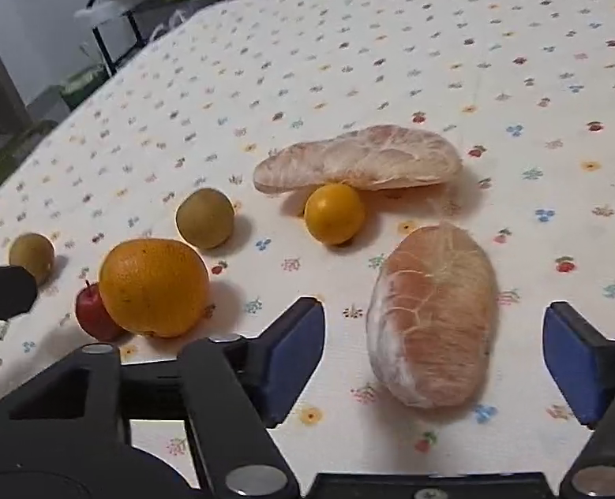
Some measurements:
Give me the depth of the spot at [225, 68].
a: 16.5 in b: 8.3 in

a

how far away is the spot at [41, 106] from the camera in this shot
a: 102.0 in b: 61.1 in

a

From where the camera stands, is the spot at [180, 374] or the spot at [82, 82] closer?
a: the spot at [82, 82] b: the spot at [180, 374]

b

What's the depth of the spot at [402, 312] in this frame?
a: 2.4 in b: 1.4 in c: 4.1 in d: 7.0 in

d

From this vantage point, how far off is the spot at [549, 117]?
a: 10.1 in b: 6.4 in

a

